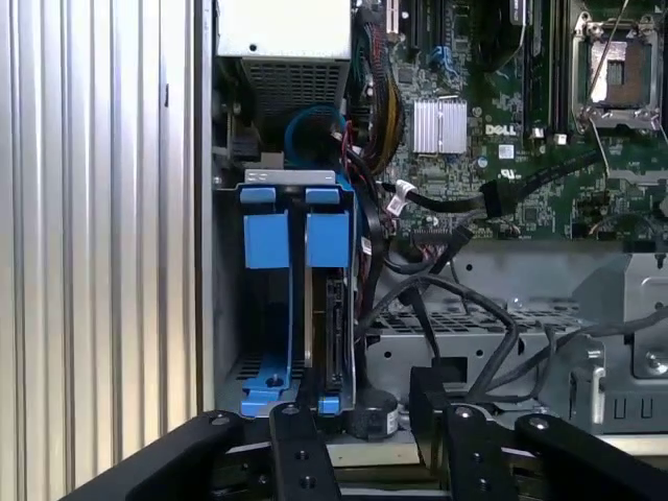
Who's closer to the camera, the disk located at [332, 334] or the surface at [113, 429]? The disk located at [332, 334]
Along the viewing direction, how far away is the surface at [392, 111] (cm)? 26.3 cm
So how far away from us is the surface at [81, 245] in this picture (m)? 0.345 m
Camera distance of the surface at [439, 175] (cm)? 34.2 cm
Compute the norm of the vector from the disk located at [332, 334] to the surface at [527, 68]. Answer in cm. 28.3 cm
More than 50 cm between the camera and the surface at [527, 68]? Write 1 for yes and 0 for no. 0
